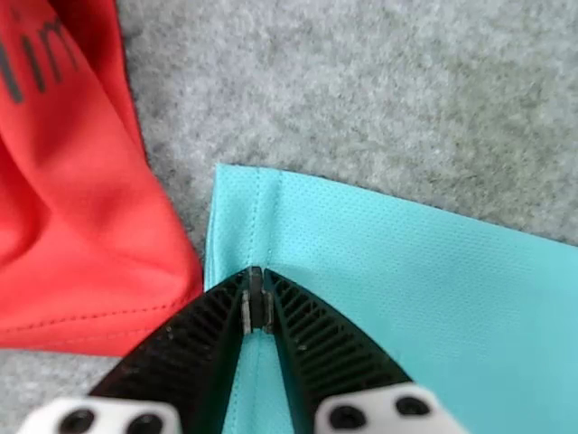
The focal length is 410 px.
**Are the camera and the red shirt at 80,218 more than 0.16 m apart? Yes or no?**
No

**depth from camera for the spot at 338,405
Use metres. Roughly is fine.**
Approx. 0.07 m

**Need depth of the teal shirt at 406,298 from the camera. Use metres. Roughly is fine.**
Approx. 0.13 m

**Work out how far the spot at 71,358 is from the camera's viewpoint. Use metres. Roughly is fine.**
Approx. 0.13 m

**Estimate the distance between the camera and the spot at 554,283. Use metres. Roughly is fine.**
Approx. 0.13 m

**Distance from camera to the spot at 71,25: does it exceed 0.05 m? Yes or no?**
Yes

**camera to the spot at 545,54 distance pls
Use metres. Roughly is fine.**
Approx. 0.13 m

